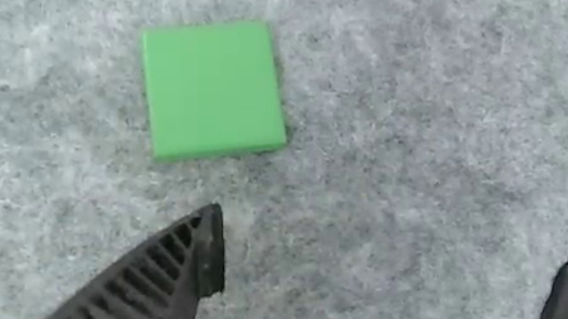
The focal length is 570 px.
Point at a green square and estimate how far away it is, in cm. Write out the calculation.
Location: (213, 90)
Opposite edges: (146, 96), (279, 82)
Span in pixels = sqrt((279 - 146)**2 + (96 - 82)**2) = 134 px
Actual span ~ 3.7 cm
Distance = focal length * actual span / span in pixels = 570 * 3.7 / 134 = 15.7 cm
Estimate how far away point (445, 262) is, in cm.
16.3
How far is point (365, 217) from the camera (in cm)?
16.2
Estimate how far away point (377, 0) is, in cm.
18.1
